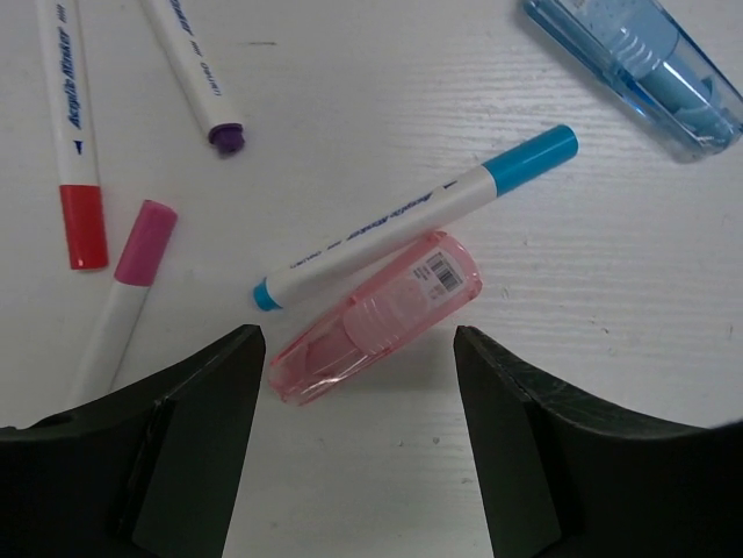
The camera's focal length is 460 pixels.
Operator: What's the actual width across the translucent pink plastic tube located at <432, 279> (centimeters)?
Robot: Around 2.4 cm across.
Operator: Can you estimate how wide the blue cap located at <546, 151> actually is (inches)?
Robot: About 0.5 in.
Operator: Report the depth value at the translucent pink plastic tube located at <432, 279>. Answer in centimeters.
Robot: Estimated at 15.2 cm.
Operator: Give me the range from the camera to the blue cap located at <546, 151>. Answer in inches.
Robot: Around 5.9 in.
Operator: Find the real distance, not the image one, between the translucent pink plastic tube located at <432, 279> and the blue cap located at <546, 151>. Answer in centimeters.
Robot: Roughly 5.6 cm.
